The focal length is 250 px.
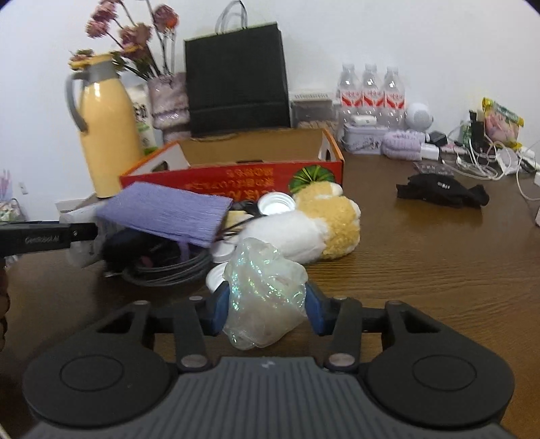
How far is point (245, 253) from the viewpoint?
14.7 cm

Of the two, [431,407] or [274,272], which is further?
[274,272]

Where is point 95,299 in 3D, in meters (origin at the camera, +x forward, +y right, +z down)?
(0.215, -0.188, 0.079)

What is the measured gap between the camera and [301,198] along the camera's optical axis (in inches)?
10.64

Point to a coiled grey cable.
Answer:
(169, 270)

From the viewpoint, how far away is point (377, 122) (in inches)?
22.41

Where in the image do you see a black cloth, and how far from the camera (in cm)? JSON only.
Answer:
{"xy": [442, 191], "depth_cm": 30.5}

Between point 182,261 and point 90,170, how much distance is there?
1.281ft

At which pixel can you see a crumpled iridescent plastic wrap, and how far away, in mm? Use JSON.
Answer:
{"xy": [267, 290], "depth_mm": 132}

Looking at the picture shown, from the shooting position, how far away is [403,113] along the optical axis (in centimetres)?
55.1

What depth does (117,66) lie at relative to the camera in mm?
470

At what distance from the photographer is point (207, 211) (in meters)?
0.263

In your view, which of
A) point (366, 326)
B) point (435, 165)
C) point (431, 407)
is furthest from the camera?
point (435, 165)

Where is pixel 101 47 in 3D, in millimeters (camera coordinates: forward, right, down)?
(559, -590, -624)

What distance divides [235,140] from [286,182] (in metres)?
0.256

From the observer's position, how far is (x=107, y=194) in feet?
1.478

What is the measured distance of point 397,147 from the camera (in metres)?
0.487

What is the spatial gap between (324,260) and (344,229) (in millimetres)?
43

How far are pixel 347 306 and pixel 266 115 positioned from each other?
555 mm

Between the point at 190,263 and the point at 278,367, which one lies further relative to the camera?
the point at 190,263
